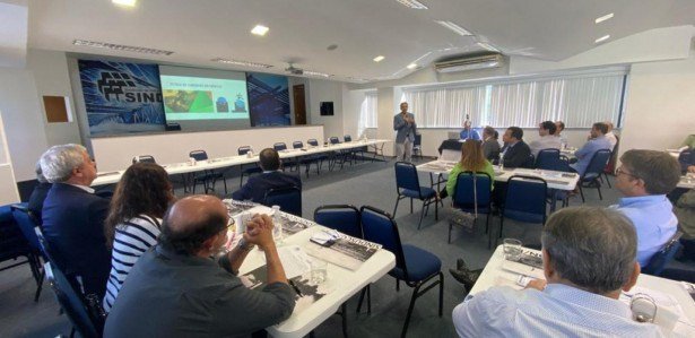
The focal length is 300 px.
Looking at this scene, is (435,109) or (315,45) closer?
(315,45)

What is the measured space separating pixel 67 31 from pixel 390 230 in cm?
558

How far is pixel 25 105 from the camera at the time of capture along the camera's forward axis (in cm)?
583

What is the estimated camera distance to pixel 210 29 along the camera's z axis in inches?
191

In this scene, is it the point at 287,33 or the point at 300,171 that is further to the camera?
the point at 300,171

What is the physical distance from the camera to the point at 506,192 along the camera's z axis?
10.6 ft

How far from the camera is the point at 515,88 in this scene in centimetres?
823

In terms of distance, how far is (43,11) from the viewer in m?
3.77

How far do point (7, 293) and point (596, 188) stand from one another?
832cm

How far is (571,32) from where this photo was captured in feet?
15.4

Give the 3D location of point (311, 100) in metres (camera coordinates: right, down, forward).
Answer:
(-1.34, -2.56, 11.08)

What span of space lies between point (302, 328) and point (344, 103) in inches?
414

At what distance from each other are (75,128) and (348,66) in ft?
21.5

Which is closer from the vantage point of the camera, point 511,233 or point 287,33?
point 511,233

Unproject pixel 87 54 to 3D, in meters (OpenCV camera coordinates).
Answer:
(-5.99, -2.63, 6.88)

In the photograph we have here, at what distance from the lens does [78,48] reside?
5.23 meters

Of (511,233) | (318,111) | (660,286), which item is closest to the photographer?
(660,286)

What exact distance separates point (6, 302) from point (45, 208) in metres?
1.62

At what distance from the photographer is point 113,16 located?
13.3ft

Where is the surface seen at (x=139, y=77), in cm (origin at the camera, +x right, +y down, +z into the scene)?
(-542, -238, 778)

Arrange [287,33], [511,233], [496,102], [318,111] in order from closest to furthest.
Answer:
[511,233] < [287,33] < [496,102] < [318,111]

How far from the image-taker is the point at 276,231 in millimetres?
1879

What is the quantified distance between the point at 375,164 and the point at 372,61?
2909 millimetres
